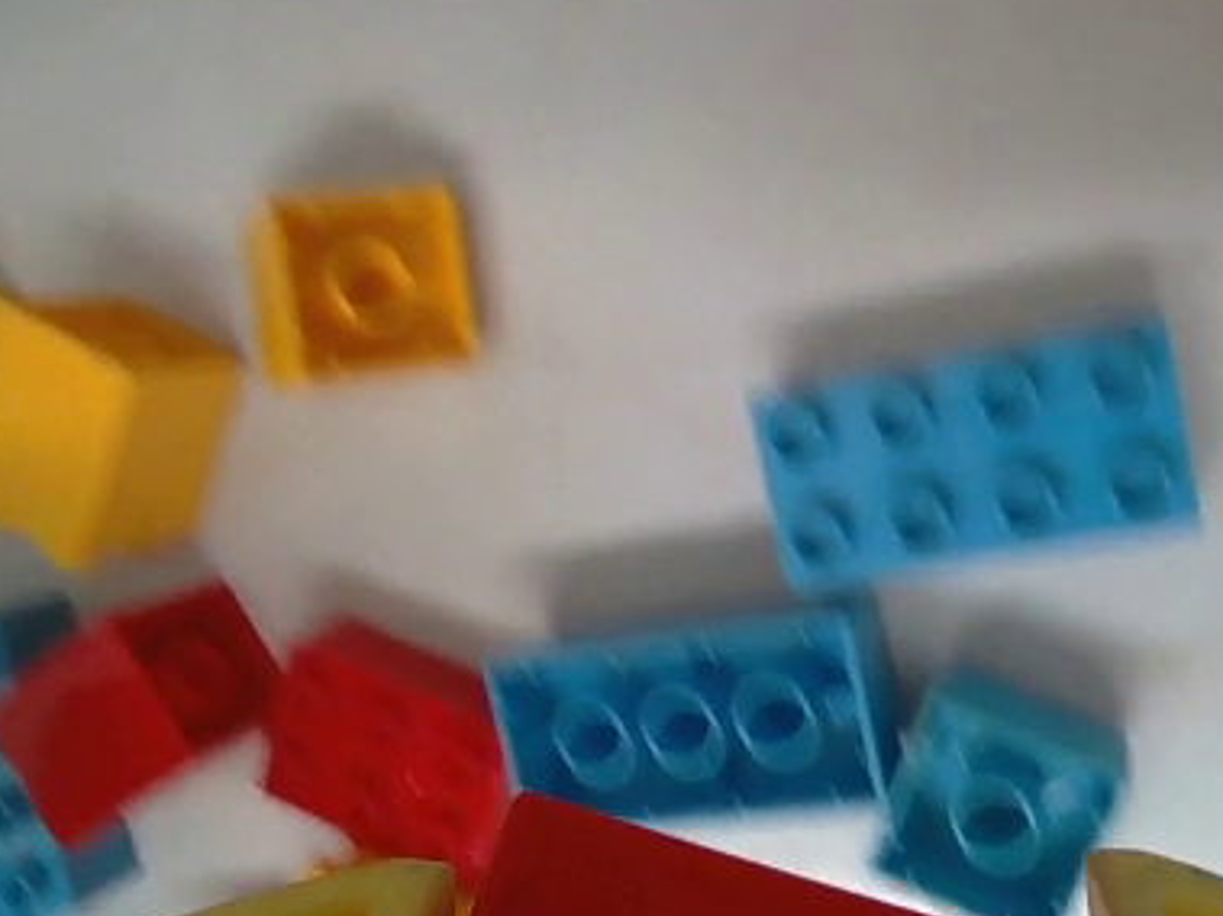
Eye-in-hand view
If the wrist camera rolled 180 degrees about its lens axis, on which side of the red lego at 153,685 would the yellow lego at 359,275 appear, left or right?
left
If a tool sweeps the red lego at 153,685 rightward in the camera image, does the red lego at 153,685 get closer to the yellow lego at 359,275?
yes
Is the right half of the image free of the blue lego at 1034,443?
no
